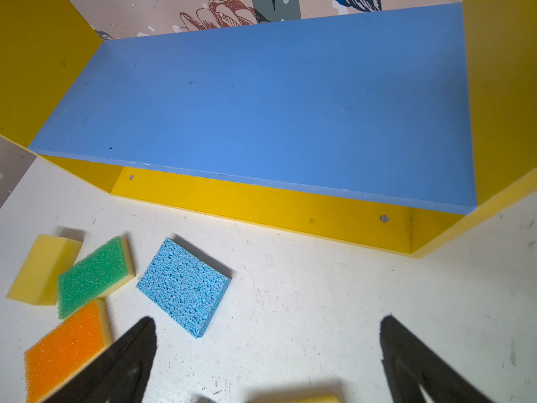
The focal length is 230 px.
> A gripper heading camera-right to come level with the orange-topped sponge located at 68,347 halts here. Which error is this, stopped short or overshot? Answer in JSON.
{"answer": "overshot"}
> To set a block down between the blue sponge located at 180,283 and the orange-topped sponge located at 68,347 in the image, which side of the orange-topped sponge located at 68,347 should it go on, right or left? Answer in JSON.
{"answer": "right"}
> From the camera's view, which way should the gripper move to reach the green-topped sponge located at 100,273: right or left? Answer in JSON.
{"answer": "left"}
